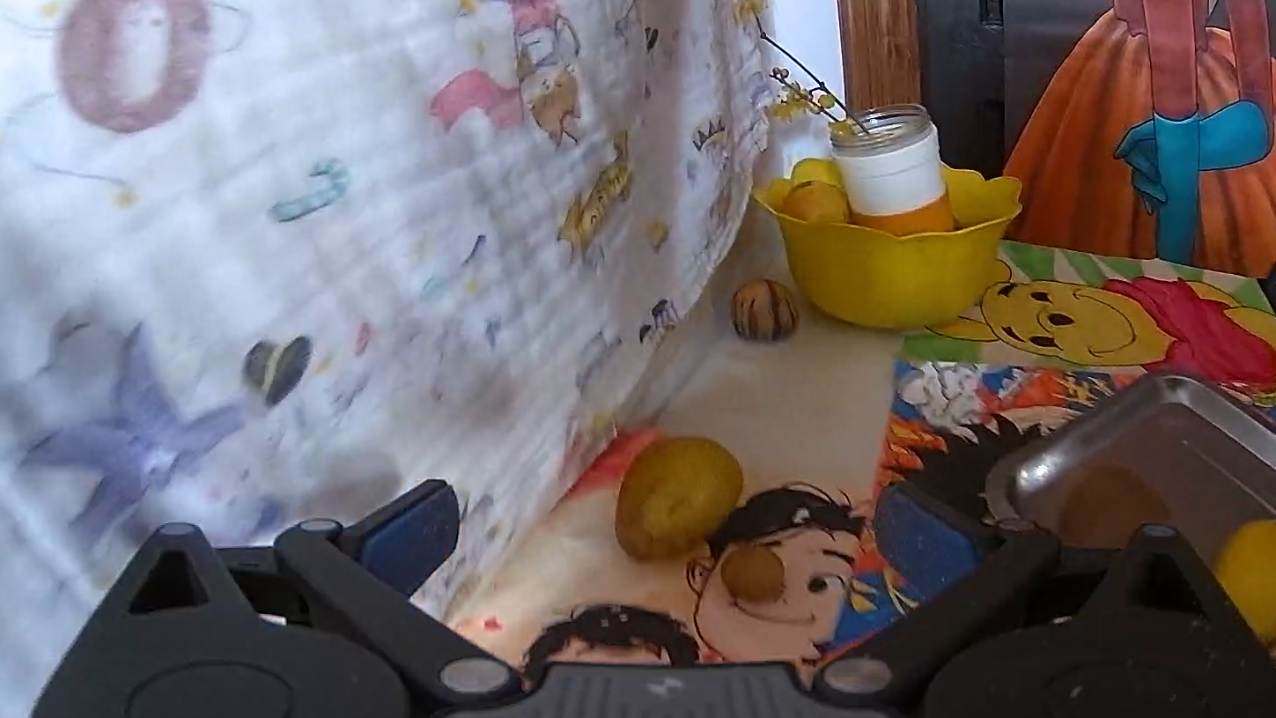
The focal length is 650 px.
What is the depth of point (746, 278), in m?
0.536
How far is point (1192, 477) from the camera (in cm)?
28.0
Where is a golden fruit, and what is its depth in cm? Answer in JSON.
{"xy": [820, 203], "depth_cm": 48.1}
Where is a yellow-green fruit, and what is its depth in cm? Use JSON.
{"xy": [683, 485], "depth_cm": 29.7}
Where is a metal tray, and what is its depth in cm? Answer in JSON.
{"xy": [1206, 473], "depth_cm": 27.8}
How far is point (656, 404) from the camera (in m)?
0.421
